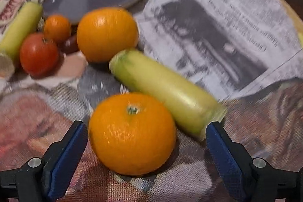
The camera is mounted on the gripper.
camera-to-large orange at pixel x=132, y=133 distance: 11 cm
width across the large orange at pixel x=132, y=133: 6 cm
